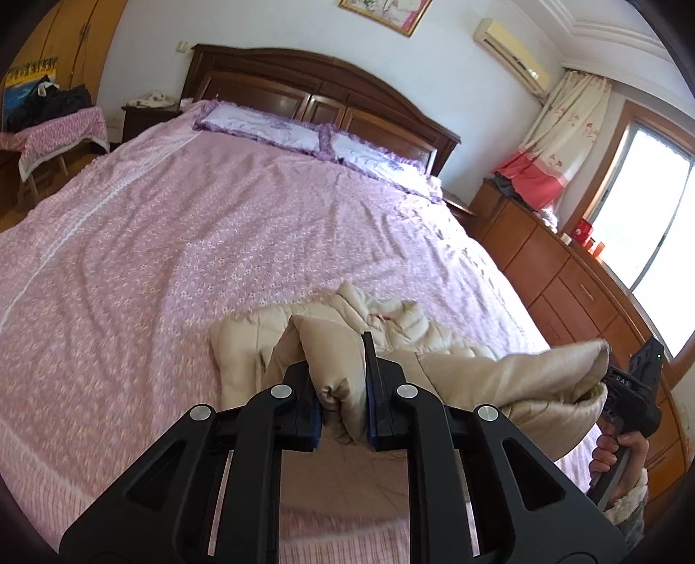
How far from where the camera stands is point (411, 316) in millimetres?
475

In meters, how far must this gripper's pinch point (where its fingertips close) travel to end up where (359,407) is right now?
0.054

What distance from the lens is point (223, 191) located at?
0.624 metres

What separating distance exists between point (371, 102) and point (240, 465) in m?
1.980

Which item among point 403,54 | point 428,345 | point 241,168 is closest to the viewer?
point 428,345

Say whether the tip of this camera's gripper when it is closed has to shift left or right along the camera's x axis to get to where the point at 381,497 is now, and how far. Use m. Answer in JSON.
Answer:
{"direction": "right", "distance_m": 0.041}

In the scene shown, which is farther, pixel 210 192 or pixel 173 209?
pixel 210 192

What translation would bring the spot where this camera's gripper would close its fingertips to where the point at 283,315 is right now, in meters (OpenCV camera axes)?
(-0.082, 0.020, 0.230)

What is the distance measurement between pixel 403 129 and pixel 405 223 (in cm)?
115.5

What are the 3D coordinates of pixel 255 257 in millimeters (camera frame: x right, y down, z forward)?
(-162, -36, 470)

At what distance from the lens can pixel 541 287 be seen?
1413 millimetres

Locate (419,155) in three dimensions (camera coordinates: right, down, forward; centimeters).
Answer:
(57.2, -91.1, 177.8)

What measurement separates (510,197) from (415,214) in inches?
50.02

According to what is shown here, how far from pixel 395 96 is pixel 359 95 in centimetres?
25.8

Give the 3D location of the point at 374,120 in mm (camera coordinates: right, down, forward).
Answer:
(220, -1090, 1606)

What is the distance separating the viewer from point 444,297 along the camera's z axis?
0.639 m

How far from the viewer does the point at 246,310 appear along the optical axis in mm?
369

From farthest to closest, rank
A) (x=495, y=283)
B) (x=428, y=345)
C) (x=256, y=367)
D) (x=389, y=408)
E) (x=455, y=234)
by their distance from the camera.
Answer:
(x=455, y=234) > (x=495, y=283) > (x=428, y=345) > (x=256, y=367) > (x=389, y=408)

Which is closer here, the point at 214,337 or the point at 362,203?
the point at 214,337

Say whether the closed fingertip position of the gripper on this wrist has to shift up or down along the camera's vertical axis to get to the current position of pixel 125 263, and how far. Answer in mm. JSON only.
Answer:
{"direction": "up", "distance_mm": 55}

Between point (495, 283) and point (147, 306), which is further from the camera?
point (495, 283)

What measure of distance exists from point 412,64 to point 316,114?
0.827 meters

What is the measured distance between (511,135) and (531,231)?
0.989 meters

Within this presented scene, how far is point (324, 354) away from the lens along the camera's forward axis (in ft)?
0.292

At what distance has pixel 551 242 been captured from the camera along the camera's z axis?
1.382 meters

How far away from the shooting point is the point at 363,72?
1394 millimetres

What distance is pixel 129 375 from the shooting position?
0.210 m
